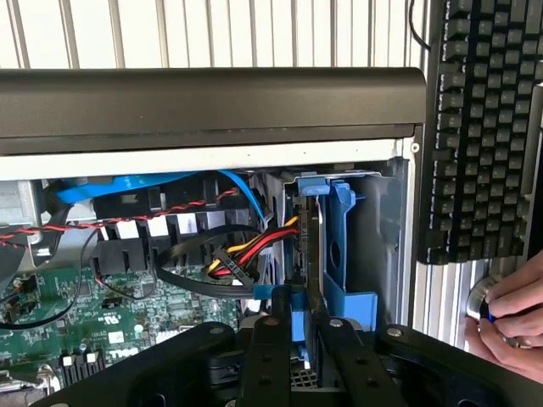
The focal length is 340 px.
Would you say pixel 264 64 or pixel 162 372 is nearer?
pixel 162 372

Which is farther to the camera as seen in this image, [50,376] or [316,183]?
[50,376]

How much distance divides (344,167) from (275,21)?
21.3 cm

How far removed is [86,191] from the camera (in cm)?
16.9

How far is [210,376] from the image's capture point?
0.321 feet

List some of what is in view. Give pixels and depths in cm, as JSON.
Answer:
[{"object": "black keyboard", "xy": [488, 127], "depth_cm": 33.9}]

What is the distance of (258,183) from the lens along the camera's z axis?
27.9 centimetres

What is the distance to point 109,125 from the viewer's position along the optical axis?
0.15 meters

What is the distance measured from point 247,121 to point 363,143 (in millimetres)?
62

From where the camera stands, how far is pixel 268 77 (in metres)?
0.16

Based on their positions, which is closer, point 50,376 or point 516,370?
point 50,376

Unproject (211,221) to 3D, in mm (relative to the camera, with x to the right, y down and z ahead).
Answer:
(-43, 11, 241)

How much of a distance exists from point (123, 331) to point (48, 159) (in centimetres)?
23.4

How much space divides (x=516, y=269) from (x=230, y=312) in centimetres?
36.4

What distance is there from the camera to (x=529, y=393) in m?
0.07

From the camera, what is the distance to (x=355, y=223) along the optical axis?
0.831ft

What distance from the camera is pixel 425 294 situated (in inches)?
16.05

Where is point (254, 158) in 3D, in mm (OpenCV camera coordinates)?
(-8, -24, 165)
